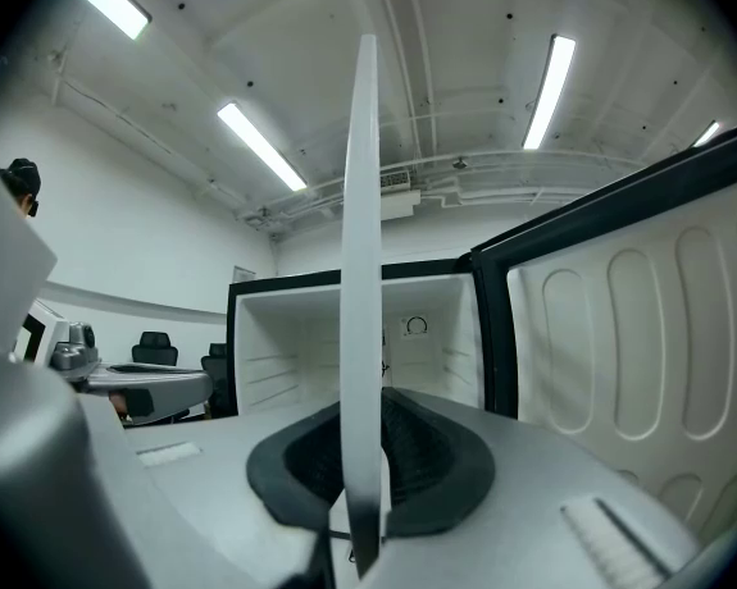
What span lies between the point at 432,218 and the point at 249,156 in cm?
255.7

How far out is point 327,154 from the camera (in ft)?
7.05

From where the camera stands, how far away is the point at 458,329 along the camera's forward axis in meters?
0.28

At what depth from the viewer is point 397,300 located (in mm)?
335

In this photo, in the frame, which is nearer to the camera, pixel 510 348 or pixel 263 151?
pixel 510 348

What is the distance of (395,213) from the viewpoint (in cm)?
257.9

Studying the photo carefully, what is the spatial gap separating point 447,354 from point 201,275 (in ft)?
9.61

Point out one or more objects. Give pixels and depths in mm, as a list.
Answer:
- white grid shelf (362, 229): 78 mm

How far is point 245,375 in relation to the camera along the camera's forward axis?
0.28 meters

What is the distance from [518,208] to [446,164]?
1.26 metres

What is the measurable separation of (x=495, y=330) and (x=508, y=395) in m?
0.07

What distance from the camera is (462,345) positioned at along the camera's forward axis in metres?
0.27

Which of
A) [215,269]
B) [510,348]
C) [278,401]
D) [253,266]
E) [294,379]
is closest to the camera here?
[510,348]

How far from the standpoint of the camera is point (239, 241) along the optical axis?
8.760 feet

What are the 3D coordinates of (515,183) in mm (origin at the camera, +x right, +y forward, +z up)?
(2007, 2037, 1547)

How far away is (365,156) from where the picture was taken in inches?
3.27

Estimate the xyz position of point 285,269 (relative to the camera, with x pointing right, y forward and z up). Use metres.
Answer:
(-1.496, 3.334, 0.449)

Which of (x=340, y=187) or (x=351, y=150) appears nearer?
(x=351, y=150)
